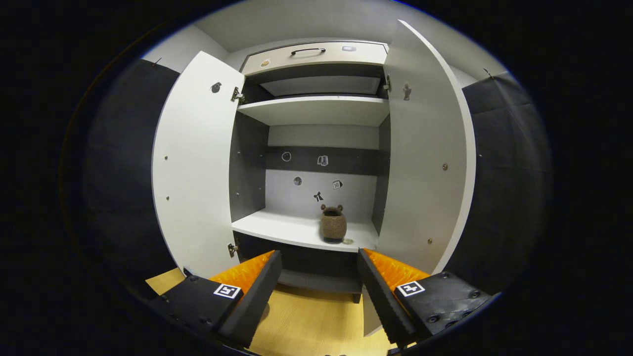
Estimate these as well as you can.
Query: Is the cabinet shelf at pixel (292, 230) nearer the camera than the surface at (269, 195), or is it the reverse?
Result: The cabinet shelf at pixel (292, 230).
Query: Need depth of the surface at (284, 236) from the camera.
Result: Roughly 44.0cm.
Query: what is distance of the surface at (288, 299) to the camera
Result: Roughly 43.7cm.
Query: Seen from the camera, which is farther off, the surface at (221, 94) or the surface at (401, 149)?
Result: The surface at (221, 94).
